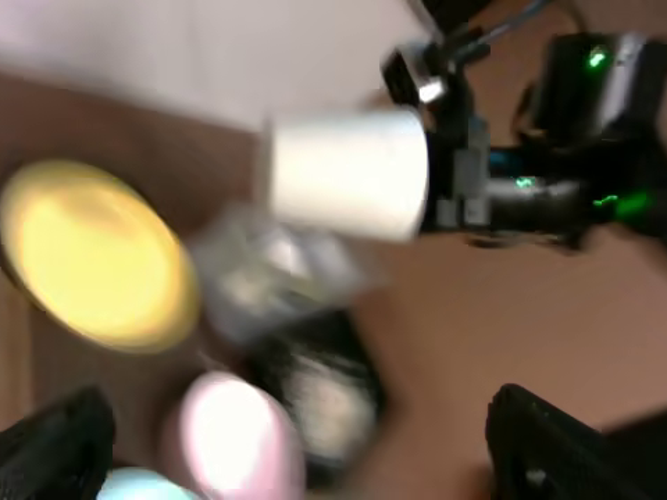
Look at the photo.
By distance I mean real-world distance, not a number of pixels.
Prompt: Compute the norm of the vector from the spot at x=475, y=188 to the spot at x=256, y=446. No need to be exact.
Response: about 34 centimeters

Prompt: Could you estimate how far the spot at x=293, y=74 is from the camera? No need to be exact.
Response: about 79 centimeters

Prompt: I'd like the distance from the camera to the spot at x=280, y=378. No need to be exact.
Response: about 54 centimeters

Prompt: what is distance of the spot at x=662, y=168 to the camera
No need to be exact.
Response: about 28 centimeters

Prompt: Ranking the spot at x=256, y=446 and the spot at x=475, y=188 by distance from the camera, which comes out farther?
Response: the spot at x=256, y=446

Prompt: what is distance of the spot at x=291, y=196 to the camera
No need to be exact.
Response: about 25 centimeters

